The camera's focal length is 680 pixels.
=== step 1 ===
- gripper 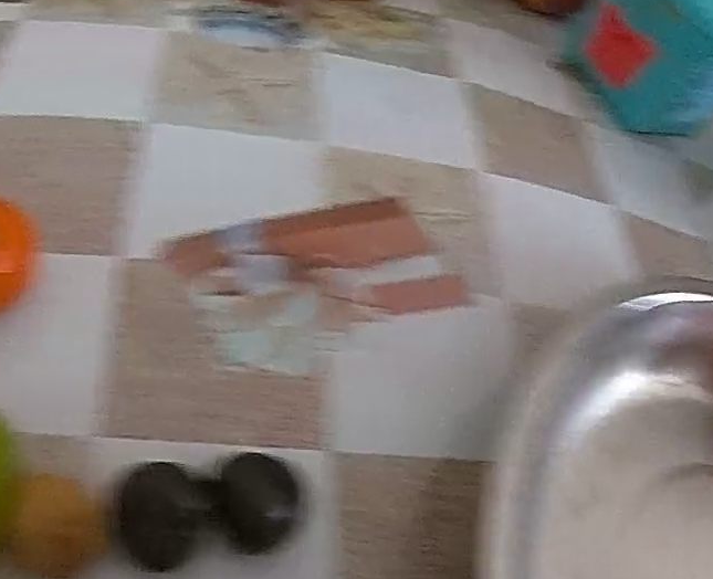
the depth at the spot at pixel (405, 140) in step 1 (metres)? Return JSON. {"estimate_m": 0.273}
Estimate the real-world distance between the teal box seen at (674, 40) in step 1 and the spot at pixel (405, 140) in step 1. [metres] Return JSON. {"estimate_m": 0.149}
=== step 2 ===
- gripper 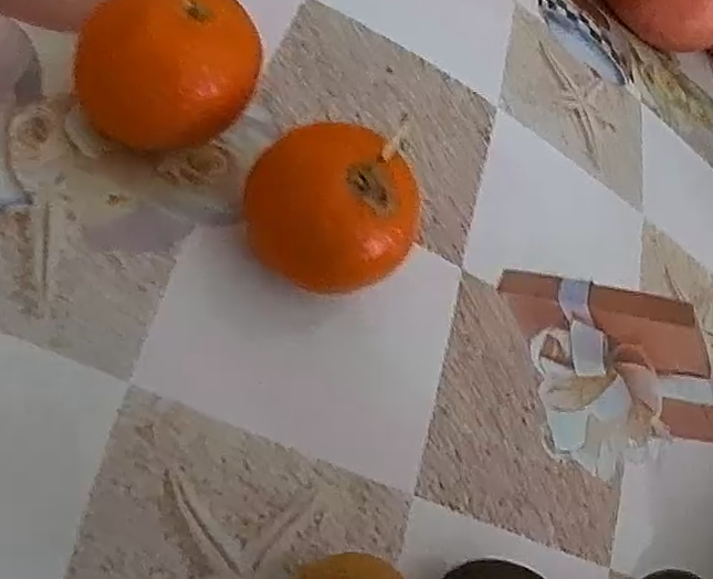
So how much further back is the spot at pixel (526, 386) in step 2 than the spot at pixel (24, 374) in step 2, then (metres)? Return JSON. {"estimate_m": 0.055}
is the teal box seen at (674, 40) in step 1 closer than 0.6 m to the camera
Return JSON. {"estimate": true}
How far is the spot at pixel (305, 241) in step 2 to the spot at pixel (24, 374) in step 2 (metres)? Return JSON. {"estimate_m": 0.059}
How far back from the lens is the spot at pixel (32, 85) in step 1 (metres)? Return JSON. {"estimate_m": 0.240}
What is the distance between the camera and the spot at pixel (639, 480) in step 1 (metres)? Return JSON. {"estimate_m": 0.216}
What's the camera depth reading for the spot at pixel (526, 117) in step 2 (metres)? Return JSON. {"estimate_m": 0.212}
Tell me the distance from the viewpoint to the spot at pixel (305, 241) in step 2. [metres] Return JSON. {"estimate_m": 0.131}
